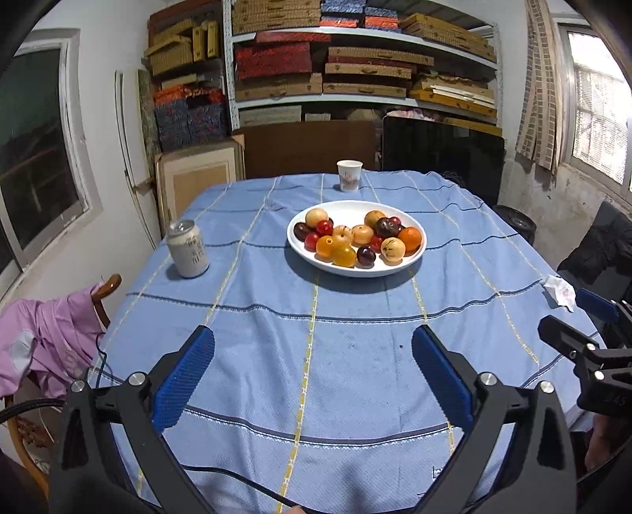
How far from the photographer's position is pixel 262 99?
1.220m

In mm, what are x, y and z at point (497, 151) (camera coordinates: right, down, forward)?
(1351, -795, 1253)

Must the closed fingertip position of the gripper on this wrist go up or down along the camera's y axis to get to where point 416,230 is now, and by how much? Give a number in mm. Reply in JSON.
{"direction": "up", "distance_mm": 88}

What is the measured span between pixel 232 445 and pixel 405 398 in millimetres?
184

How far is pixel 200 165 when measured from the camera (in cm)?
133.4

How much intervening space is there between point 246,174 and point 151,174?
2.348ft

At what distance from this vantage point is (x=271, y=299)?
13.76 inches

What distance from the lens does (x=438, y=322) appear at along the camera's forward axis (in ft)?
0.971

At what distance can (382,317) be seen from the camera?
1.034 ft

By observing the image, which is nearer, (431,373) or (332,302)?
(431,373)

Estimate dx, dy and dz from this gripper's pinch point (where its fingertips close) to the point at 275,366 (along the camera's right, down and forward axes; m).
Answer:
(-0.043, 0.086, 0.128)

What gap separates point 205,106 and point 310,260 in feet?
5.022

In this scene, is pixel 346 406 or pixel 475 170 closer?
pixel 346 406

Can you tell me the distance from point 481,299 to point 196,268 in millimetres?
479

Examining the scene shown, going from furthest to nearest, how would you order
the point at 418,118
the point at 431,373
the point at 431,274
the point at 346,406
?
the point at 418,118 > the point at 431,274 > the point at 346,406 > the point at 431,373

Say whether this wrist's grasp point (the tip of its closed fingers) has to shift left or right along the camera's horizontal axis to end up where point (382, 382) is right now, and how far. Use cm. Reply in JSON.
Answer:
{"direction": "right", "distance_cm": 7.7}

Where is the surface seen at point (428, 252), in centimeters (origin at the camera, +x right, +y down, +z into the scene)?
(22.3, -1.7, 43.1)

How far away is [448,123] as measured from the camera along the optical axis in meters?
1.196

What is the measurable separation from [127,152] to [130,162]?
77mm

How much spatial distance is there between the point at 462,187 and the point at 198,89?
6.972 feet

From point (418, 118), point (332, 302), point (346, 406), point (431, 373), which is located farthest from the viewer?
point (418, 118)

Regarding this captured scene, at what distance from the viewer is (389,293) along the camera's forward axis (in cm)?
35.0

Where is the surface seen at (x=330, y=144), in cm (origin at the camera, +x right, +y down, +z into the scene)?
(11.0, -71.6, 137.1)

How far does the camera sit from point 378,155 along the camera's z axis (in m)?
1.407

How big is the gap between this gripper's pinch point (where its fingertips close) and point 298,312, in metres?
0.204

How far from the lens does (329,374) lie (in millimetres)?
251

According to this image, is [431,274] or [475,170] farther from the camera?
[475,170]
